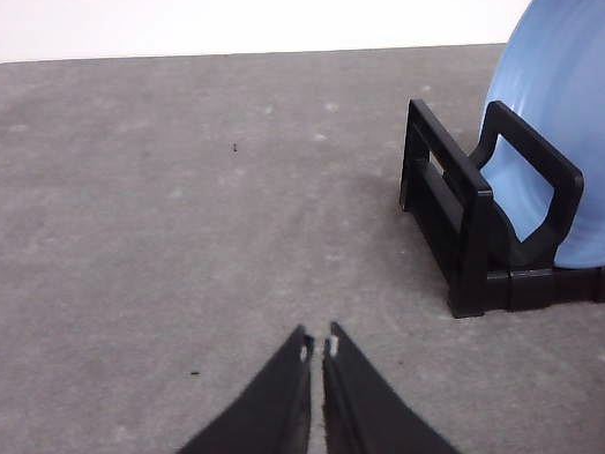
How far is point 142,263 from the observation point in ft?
1.11

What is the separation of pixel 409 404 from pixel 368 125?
1.032ft

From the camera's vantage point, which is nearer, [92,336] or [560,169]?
[560,169]

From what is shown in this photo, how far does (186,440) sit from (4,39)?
26.27 inches

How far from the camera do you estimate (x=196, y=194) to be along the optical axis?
405mm

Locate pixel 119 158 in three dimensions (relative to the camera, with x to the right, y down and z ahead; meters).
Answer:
(-0.159, -0.059, 0.461)

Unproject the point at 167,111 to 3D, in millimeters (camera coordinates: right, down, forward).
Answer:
(-139, -120, 546)

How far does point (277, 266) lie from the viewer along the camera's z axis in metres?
0.33

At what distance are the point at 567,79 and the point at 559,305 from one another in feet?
0.50

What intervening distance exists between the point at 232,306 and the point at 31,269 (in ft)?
0.45

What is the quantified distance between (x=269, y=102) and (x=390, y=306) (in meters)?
0.33

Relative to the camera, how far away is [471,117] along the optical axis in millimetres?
506

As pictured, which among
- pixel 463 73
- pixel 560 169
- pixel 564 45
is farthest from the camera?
pixel 463 73

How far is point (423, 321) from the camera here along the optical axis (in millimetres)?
285

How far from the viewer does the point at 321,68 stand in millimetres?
645

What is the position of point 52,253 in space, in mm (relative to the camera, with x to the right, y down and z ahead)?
(-163, 17, 349)

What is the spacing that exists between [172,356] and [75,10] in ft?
1.89

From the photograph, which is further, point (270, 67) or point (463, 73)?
point (270, 67)

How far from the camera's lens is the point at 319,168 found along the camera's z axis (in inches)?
17.10

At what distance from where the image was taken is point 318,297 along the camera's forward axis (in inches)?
11.99

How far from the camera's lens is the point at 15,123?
1.748 feet

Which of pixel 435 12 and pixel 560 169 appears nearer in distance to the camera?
pixel 560 169

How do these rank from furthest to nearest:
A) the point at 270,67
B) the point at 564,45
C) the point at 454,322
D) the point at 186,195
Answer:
the point at 270,67, the point at 186,195, the point at 564,45, the point at 454,322
